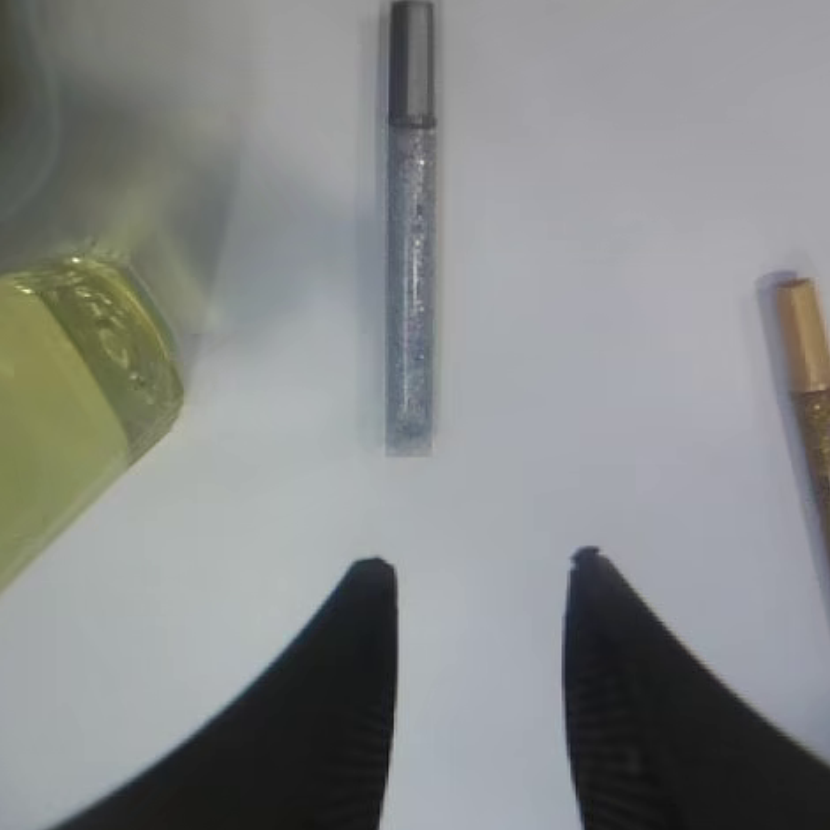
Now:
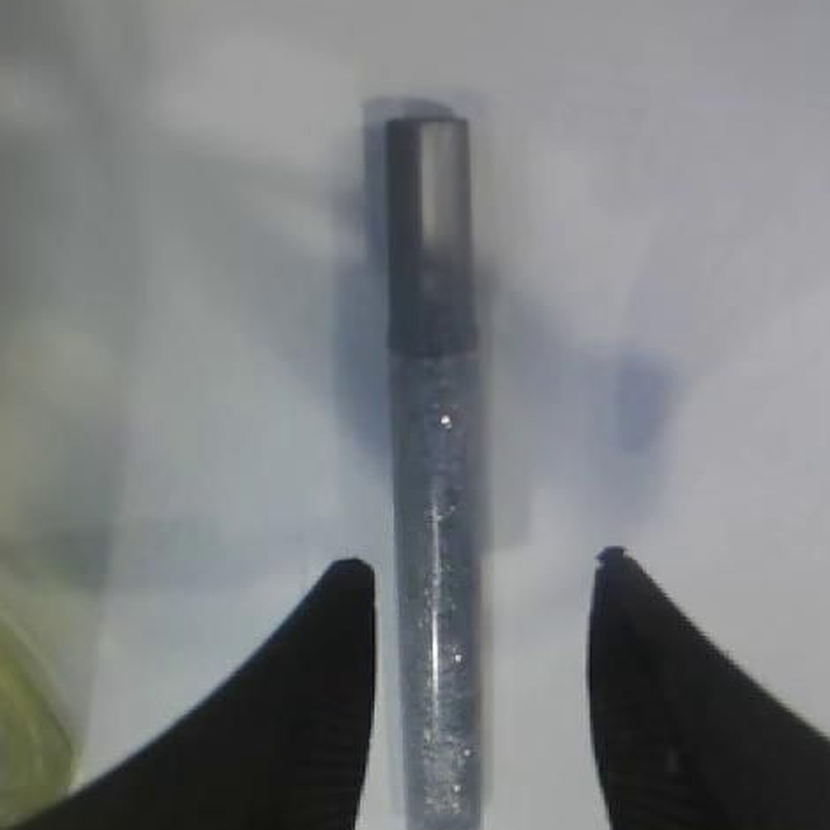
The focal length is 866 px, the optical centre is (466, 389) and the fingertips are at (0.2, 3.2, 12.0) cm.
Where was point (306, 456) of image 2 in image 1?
[335, 196]
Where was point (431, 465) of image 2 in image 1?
[409, 190]
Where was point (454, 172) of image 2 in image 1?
[426, 34]
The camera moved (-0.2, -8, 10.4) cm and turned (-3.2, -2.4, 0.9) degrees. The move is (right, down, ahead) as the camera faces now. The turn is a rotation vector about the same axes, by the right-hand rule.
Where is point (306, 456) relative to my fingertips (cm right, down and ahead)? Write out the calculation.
Match in image 1: (335, 196)
Lens distortion: small
Without the rotation = (335, 196) rotated by (3.2, 2.4, -0.9) degrees = (367, 148)
Shift in y = 148 − 456 = -308 px
Pixels from centre = 148 − 389 = -241 px
Depth = (focal length × move down − pixels from centre × move ahead) / shift = (866 × (-8) − (-241) × 10.4) / (-308) = (-6928 − (-2506.4)) / (-308) = -4421.6 / (-308) = 14.4 cm
Right of the camera = (x − centre x) × depth / focal length = (306 − 466) × 14.4 / 866 = -2.7 cm
Down from the camera = (y − centre y) × depth / focal length = (456 − 389) × 14.4 / 866 = 1.1 cm
Offset = (right, down, depth) − fingertips = (-2.7, 1.1, 14.4) − (0.2, 3.2, 12.0) = (-2.9, -2.1, 2.4) cm
Between the fingers? no
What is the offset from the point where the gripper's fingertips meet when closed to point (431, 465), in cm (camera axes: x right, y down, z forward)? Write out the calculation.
Match in image 1: (409, 190)
Lens distortion: small
Without the rotation = (409, 190) rotated by (3.2, 2.4, -0.9) degrees = (441, 139)
Shift in y = 139 − 465 = -326 px
Pixels from centre = 139 − 389 = -250 px
Depth = (focal length × move down − pixels from centre × move ahead) / shift = (866 × (-8) − (-250) × 10.4) / (-326) = (-6928 − (-2600)) / (-326) = -4328 / (-326) = 13.3 cm
Right of the camera = (x − centre x) × depth / focal length = (431 − 466) × 13.3 / 866 = -0.5 cm
Down from the camera = (y − centre y) × depth / focal length = (465 − 389) × 13.3 / 866 = 1.2 cm
Offset = (right, down, depth) − fingertips = (-0.5, 1.2, 13.3) − (0.2, 3.2, 12.0) = (-0.7, -2.0, 1.3) cm
Between the fingers? no
